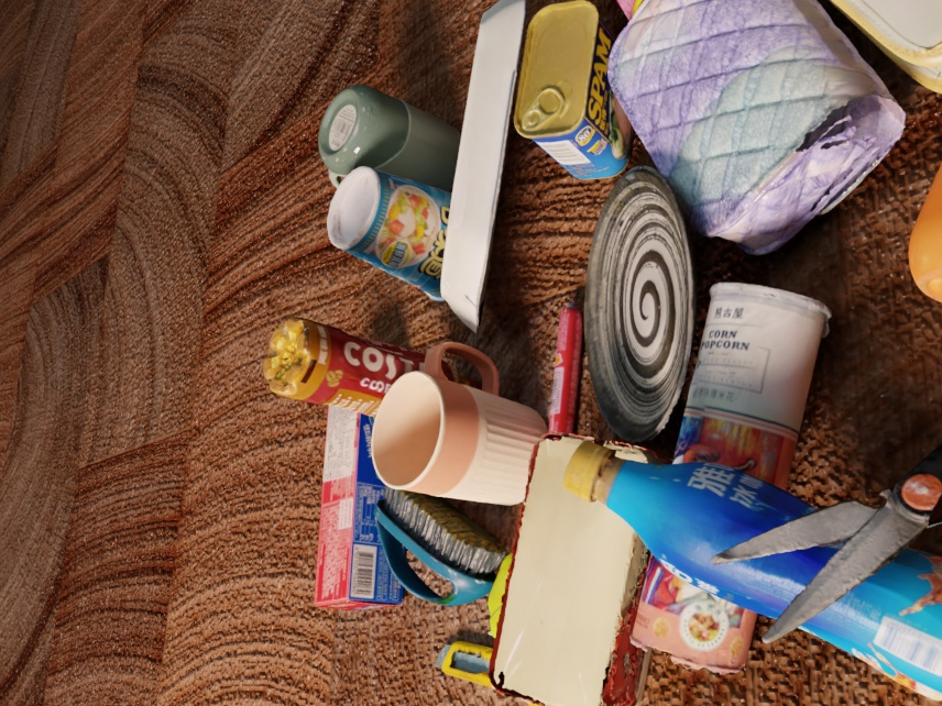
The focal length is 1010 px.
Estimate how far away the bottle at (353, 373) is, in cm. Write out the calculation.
Edges: (276, 327), (420, 367)
Real size parallel to the image plane ≈ 11.3 cm
Apparent size = √((420 - 276)² + (367 - 327)²) = 149 px
Depth = focal length · real size / apparent size = 1010 · 11.3 / 149 = 76.6 cm
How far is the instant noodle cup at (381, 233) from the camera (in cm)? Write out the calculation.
Edges: (328, 210), (445, 245)
Real size parallel to the image plane ≈ 10.3 cm
Apparent size = √((445 - 328)² + (245 - 210)²) = 122 px
Depth = focal length · real size / apparent size = 1010 · 10.3 / 122 = 85.3 cm
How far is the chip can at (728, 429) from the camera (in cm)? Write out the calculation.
Edges: (777, 288), (688, 668)
Real size parallel to the image plane ≈ 22.7 cm
Apparent size = √((777 - 688)² + (668 - 288)²) = 390 px
Depth = focal length · real size / apparent size = 1010 · 22.7 / 390 = 58.8 cm
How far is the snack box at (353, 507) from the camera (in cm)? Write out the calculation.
Edges: (367, 415), (358, 609)
Real size parallel to the image plane ≈ 16.4 cm
Apparent size = √((367 - 358)² + (609 - 415)²) = 194 px
Depth = focal length · real size / apparent size = 1010 · 16.4 / 194 = 85.4 cm
